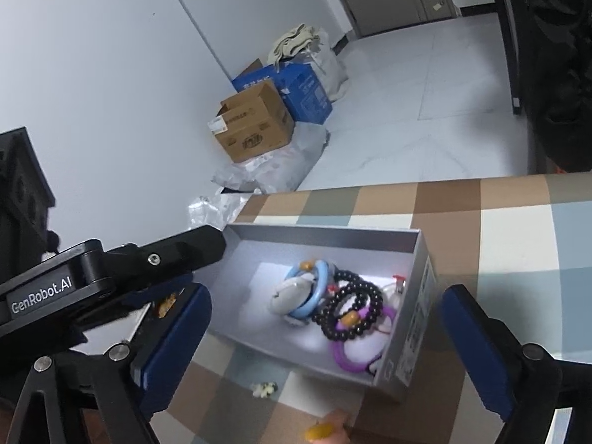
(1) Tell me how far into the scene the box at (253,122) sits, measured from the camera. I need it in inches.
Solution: It's about 42.3 inches away.
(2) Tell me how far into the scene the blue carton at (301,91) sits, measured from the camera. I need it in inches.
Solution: It's about 49.6 inches away.
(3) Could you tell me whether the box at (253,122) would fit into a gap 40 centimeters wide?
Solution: yes
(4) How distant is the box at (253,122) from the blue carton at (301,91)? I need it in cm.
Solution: 30.4 centimeters
